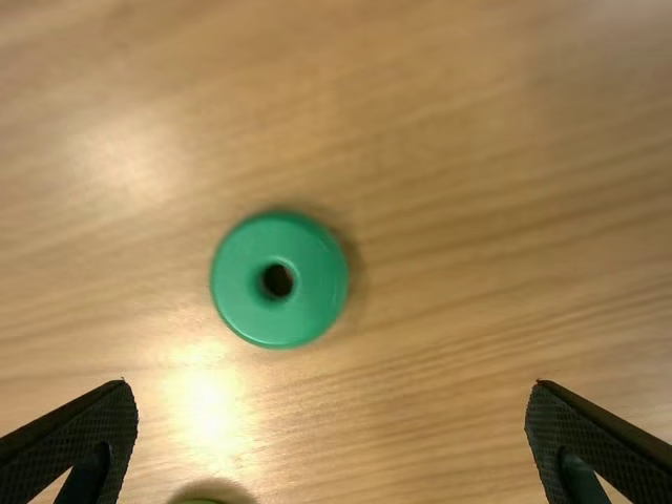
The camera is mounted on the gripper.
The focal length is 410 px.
In the actual world, pixel (276, 127) is how far from pixel (424, 232)?
[A] 40 millimeters
[B] 20 millimeters
[C] 81 millimeters
[D] 165 millimeters
C
is pixel (303, 450) further away than 99 millimeters from cam
[A] No
[B] Yes
B
Tell me the distance from the camera to pixel (107, 17).
[A] 126 millimeters
[B] 188 millimeters
B
Need the farther of pixel (562, 249) and pixel (626, 445) from the camera.
[A] pixel (562, 249)
[B] pixel (626, 445)
A
Work out how far pixel (276, 127) is from the camera's viewpoint.
[A] 338 millimeters
[B] 100 millimeters
[C] 623 millimeters
[D] 184 millimeters
D
What is the distance between the camera and pixel (63, 163)?
[A] 193 millimeters
[B] 288 millimeters
A
How far do you reckon pixel (107, 17) is from pixel (303, 450)?
[A] 222 millimeters
[B] 134 millimeters
A
